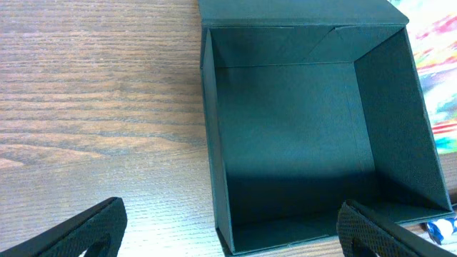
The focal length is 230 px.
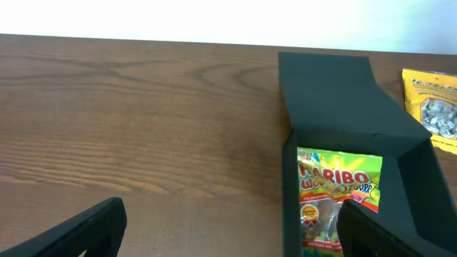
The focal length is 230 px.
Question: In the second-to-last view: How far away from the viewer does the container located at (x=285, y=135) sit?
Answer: The container located at (x=285, y=135) appears at a camera distance of 26.6 centimeters.

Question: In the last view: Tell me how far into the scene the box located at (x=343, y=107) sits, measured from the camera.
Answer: The depth at the box located at (x=343, y=107) is 38.3 centimeters.

